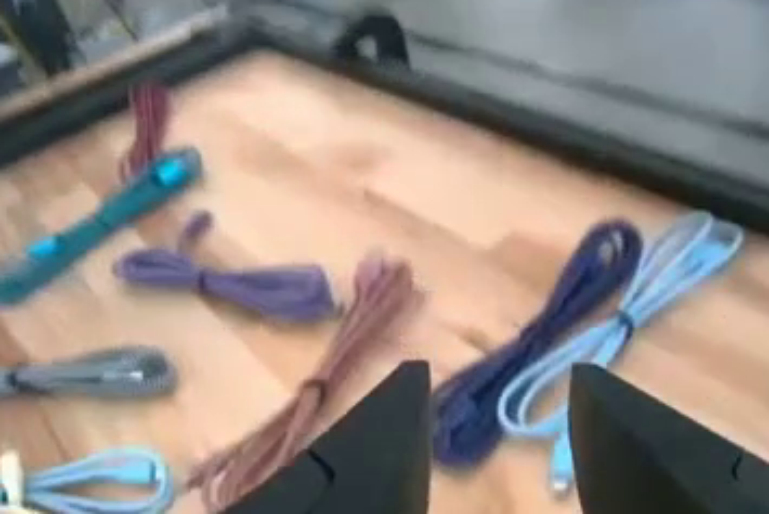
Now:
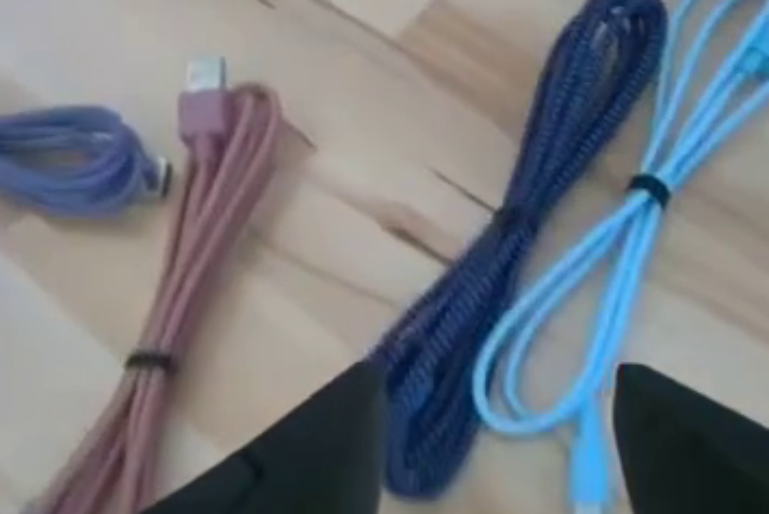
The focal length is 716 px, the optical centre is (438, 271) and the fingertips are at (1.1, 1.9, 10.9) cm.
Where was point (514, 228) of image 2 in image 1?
[531, 332]
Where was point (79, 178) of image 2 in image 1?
[289, 297]
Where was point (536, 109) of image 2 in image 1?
[558, 282]
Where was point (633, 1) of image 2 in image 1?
[623, 230]
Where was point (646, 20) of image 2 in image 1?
[632, 241]
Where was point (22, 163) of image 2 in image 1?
[261, 292]
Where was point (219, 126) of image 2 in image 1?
[375, 276]
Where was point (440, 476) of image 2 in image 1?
[472, 457]
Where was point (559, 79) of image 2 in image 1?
[575, 268]
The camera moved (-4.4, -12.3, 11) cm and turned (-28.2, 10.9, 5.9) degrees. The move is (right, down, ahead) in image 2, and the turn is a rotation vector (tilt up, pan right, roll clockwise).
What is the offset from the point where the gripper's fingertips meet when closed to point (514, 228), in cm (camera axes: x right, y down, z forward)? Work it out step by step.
Match in image 1: (531, 332)
Lens distortion: small
With the camera's turn undone = (531, 332) rotated by (28.2, -10.9, -5.9) degrees = (380, -41)
Disparity in y = -41 - 228 = -269 px
Pixels from centre = -41 - 271 = -312 px
Depth = (focal length * move down - pixels from centre * move ahead) / disparity = (716 * (-12.3) - (-312) * 11) / (-269) = (-8806.8 - (-3432)) / (-269) = -5374.8 / (-269) = 20.0 cm
Right of the camera = (x - centre x) * depth / focal length = (514 - 438) * 20.0 / 716 = 2.1 cm
Down from the camera = (y - centre y) * depth / focal length = (228 - 271) * 20.0 / 716 = -1.2 cm
Offset = (right, down, depth) - fingertips = (2.1, -1.2, 20.0) - (1.1, 1.9, 10.9) = (1.0, -3.1, 9.1) cm
Between the fingers? no
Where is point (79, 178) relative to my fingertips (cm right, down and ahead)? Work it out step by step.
Match in image 1: (289, 297)
Lens distortion: small
With the camera's turn undone = (289, 297) rotated by (28.2, -10.9, -5.9) degrees = (94, -64)
Disparity in y = -64 - 178 = -242 px
Pixels from centre = -64 - 271 = -335 px
Depth = (focal length * move down - pixels from centre * move ahead) / disparity = (716 * (-12.3) - (-335) * 11) / (-242) = (-8806.8 - (-3685)) / (-242) = -5121.8 / (-242) = 21.2 cm
Right of the camera = (x - centre x) * depth / focal length = (79 - 438) * 21.2 / 716 = -10.6 cm
Down from the camera = (y - centre y) * depth / focal length = (178 - 271) * 21.2 / 716 = -2.8 cm
Offset = (right, down, depth) - fingertips = (-10.6, -2.8, 21.2) - (1.1, 1.9, 10.9) = (-11.7, -4.7, 10.3) cm
Between the fingers? no
